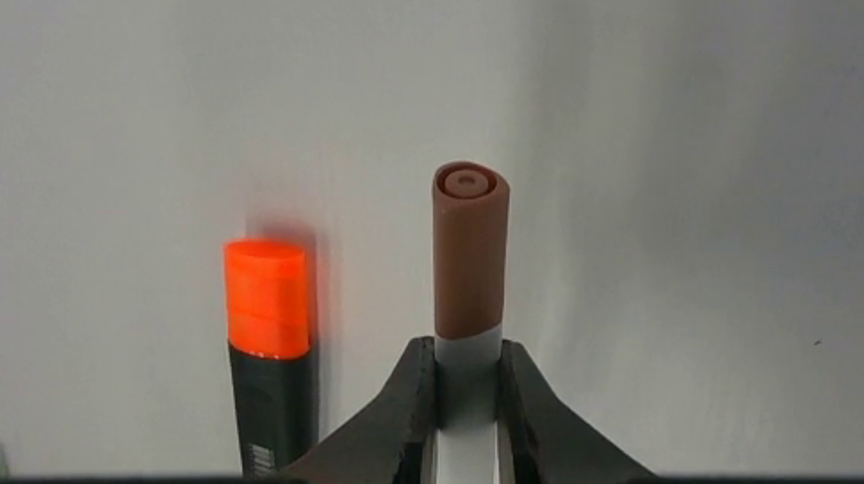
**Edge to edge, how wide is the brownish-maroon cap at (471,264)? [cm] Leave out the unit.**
1.2

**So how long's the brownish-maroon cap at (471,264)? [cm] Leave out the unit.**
3.2

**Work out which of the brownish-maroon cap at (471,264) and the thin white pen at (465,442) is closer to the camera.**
brownish-maroon cap

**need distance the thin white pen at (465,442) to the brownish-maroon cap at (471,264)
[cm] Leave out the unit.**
4.3

